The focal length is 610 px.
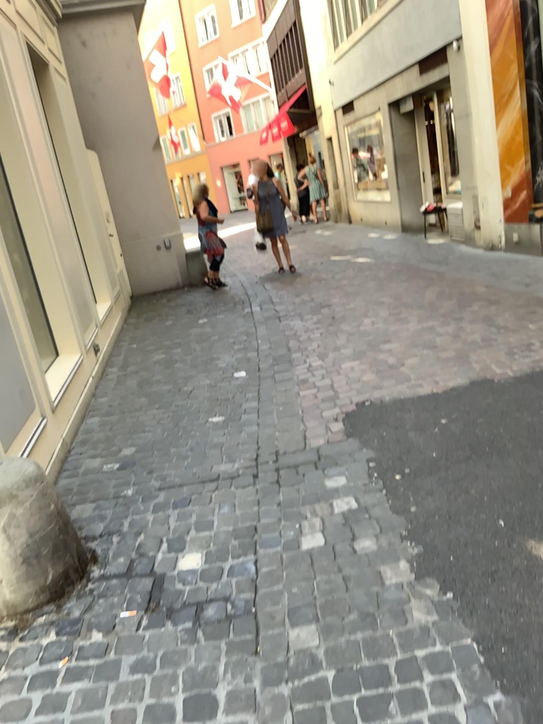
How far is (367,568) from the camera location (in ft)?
6.92

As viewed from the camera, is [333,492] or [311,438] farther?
[311,438]

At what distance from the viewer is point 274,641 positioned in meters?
1.87

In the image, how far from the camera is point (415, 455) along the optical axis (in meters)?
2.82

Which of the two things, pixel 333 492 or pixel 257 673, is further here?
pixel 333 492

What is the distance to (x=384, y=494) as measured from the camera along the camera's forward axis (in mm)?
2543

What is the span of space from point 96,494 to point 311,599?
54.9 inches

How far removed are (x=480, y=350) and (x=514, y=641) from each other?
8.41ft

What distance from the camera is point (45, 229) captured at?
4422 mm

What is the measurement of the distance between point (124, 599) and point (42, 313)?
2.43 meters

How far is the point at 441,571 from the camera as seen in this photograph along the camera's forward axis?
202 cm

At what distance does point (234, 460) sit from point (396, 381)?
122 cm

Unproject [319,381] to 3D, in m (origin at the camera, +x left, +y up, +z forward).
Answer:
(-0.31, -0.15, 4.07)

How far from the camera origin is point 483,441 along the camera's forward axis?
2.80 m

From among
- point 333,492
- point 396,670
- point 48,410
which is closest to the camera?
point 396,670

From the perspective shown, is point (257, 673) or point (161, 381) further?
point (161, 381)

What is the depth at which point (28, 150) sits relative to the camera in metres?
4.52

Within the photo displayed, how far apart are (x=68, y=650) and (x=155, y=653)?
0.30 metres

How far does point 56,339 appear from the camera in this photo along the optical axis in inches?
166

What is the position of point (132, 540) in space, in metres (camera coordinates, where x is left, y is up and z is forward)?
(0.58, -0.75, 2.54)

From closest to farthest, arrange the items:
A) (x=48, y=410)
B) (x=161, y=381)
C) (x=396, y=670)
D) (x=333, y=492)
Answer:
1. (x=396, y=670)
2. (x=333, y=492)
3. (x=48, y=410)
4. (x=161, y=381)

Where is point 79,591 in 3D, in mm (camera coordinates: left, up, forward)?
(718, -858, 2254)

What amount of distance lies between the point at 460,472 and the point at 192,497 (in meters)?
1.21
